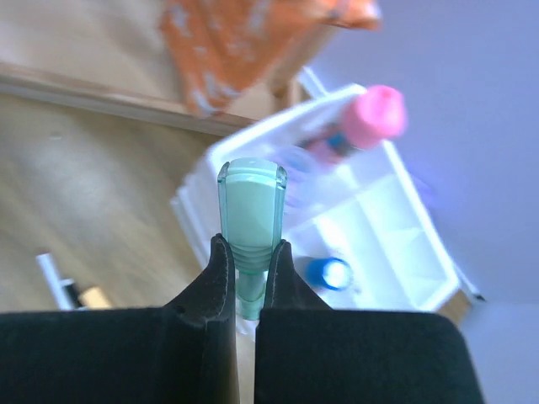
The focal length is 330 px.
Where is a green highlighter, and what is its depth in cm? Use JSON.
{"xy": [251, 184], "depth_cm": 12.6}
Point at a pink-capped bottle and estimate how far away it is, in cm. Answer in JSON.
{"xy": [373, 118], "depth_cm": 24.6}
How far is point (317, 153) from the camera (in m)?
0.310
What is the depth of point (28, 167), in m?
0.428
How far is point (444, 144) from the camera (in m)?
0.567
